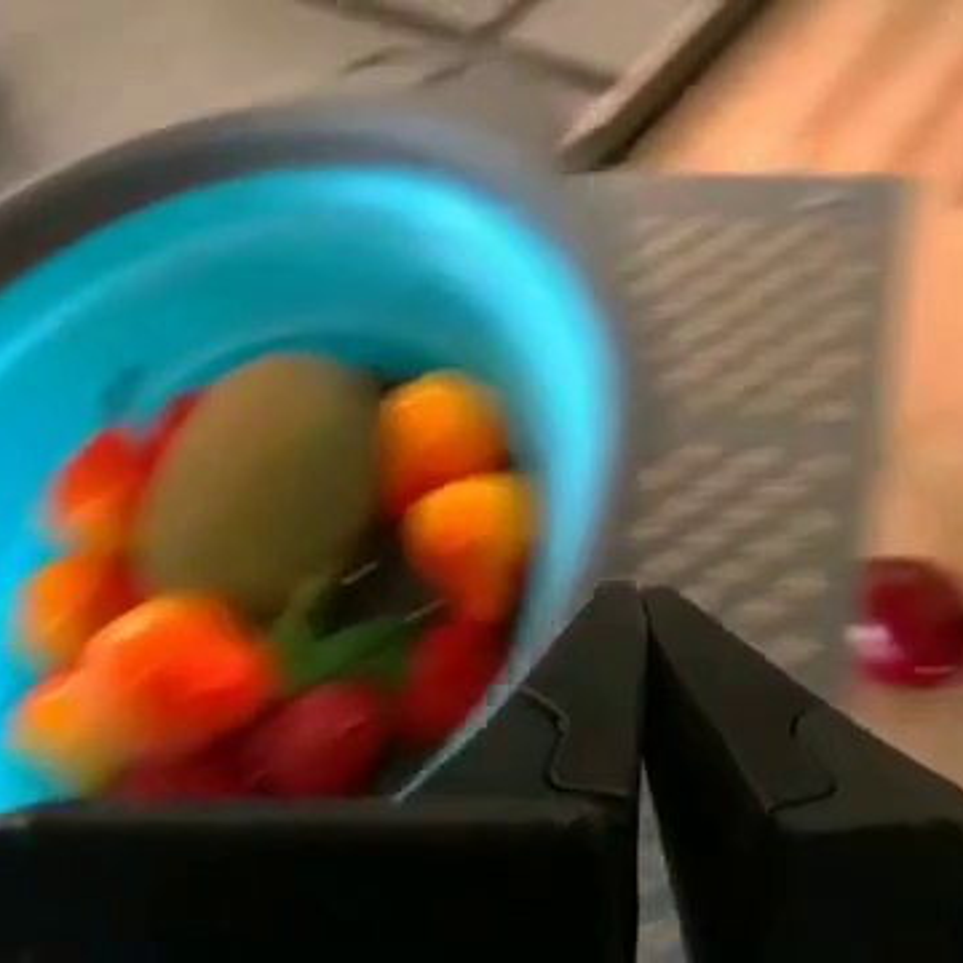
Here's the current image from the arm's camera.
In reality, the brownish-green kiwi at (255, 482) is 5.0 cm wide.
